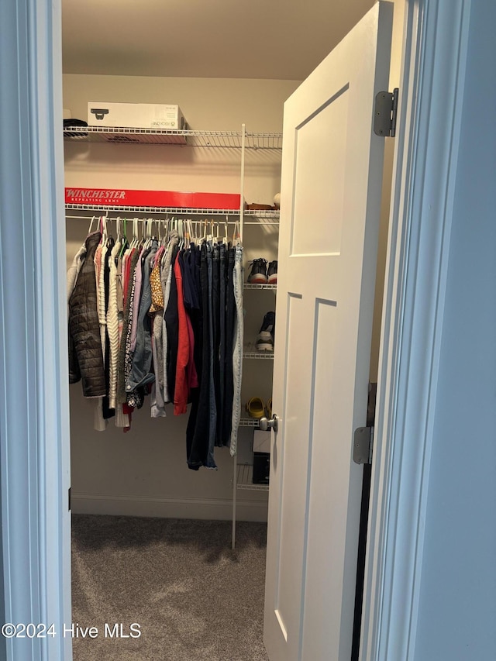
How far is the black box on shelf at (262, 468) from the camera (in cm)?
267.8
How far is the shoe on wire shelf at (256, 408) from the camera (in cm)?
262.7
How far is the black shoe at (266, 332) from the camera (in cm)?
255.1
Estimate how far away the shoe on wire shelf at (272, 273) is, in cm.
249.4
